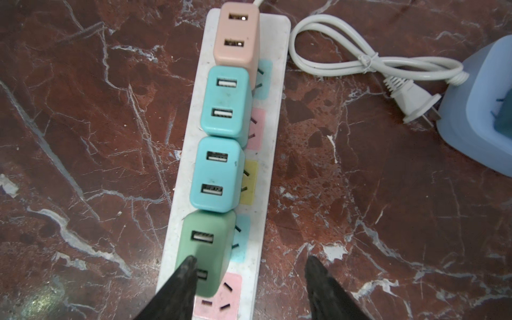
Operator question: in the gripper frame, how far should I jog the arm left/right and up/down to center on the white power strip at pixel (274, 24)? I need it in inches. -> Right: 1.0 inches; up: 4.6 inches
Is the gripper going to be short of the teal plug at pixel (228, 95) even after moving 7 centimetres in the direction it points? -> No
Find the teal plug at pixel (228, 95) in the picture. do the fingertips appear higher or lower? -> Lower
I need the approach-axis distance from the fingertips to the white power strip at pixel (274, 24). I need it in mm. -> 136 millimetres
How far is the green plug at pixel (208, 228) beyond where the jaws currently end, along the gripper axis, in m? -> 0.013 metres
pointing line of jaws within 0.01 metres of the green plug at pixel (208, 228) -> No
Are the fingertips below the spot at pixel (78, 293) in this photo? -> No
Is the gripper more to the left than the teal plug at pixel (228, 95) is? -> No
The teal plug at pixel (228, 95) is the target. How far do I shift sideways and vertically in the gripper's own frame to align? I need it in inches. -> Left: 0.4 inches; up: 2.8 inches
